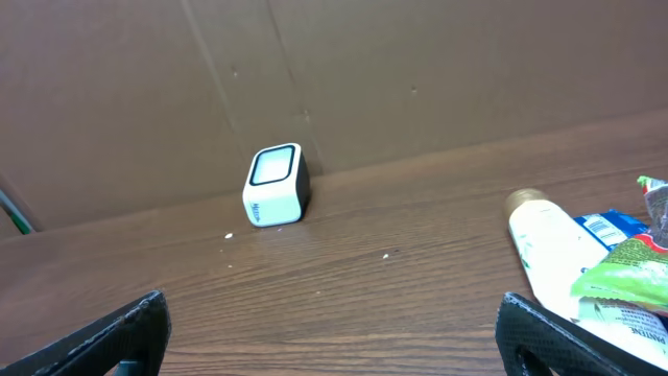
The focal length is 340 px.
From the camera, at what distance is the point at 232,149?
678mm

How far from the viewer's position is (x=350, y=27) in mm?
534

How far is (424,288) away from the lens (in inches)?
13.13

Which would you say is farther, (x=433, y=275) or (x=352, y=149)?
(x=352, y=149)

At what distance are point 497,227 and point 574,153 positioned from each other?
0.199m

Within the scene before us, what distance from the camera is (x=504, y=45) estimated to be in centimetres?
51.0

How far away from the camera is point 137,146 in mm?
715

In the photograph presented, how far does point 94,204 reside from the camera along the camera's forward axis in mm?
818

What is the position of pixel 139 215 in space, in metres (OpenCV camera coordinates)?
(-0.428, 0.065, 0.752)

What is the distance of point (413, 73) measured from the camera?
0.552 m

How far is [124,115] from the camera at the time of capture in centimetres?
68.2

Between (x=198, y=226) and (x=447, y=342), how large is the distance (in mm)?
482

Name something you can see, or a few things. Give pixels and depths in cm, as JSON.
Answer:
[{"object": "brown cardboard wall", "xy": [312, 72], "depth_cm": 57.8}]

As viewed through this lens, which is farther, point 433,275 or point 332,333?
point 433,275

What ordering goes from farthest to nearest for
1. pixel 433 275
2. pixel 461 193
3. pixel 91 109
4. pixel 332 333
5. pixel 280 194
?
pixel 91 109
pixel 280 194
pixel 461 193
pixel 433 275
pixel 332 333

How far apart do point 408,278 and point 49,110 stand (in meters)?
0.805

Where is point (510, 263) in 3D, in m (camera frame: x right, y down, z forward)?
(0.176, 0.076, 0.329)

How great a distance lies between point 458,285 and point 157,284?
15.90 inches
